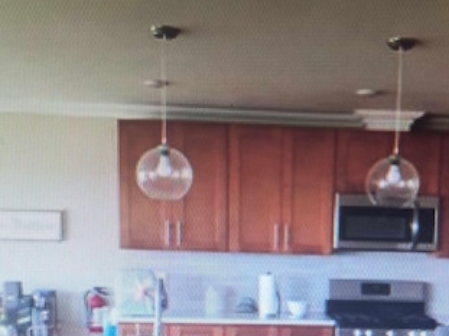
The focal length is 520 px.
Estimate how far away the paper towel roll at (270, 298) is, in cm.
393.8
